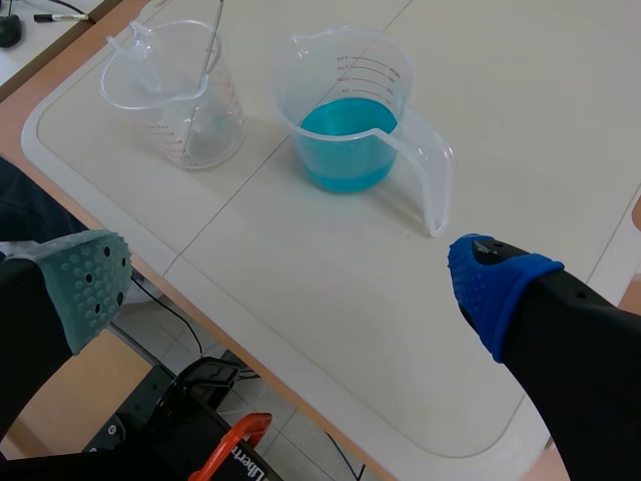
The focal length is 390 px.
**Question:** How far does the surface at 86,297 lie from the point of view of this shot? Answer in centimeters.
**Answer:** 10 centimeters

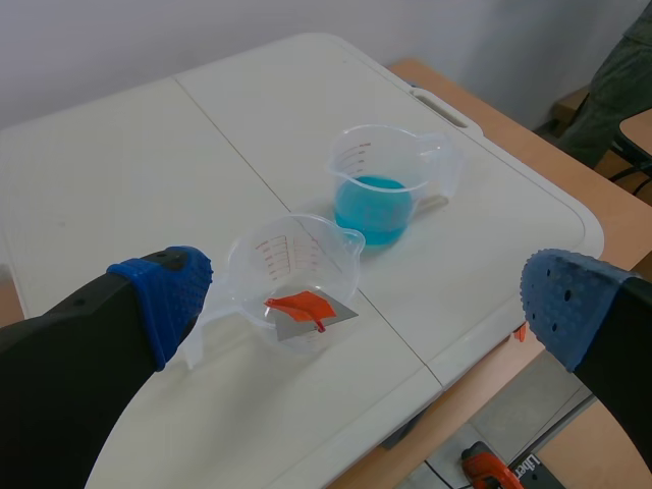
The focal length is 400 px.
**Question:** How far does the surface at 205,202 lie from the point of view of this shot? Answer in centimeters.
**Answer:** 42 centimeters

